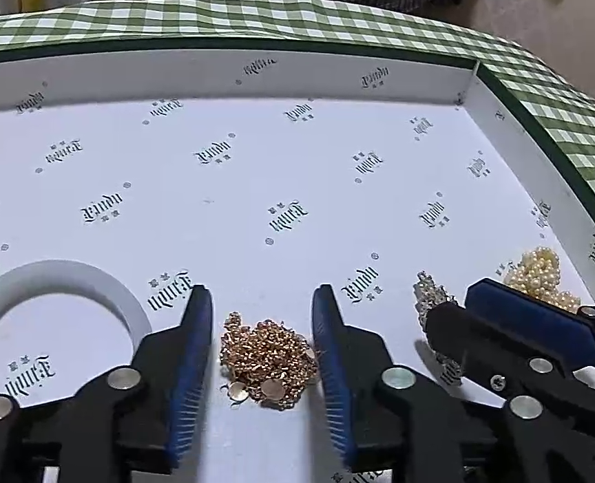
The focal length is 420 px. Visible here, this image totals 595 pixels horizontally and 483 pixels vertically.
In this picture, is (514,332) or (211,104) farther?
(211,104)

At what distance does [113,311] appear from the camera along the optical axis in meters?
0.135

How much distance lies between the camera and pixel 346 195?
0.196 metres

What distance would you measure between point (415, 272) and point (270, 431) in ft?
0.297

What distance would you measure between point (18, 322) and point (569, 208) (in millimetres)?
264

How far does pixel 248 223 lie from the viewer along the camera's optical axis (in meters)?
0.174

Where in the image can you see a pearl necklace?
[538,276]

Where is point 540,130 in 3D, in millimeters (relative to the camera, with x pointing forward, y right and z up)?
(216, 146, 61)

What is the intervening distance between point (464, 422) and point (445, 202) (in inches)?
5.95

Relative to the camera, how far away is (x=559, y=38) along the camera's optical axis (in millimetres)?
1266

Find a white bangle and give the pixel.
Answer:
(1, 318)

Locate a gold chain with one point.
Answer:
[270,360]

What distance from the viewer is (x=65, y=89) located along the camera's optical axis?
0.191 metres

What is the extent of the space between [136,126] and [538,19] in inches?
65.59

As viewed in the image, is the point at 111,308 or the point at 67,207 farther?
the point at 67,207

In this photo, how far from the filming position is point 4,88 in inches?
6.95

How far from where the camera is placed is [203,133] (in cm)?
20.2

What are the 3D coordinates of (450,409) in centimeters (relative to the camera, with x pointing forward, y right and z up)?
(7.5, 3.0, -3.3)

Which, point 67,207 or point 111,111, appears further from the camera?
point 111,111

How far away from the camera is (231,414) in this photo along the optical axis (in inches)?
4.97
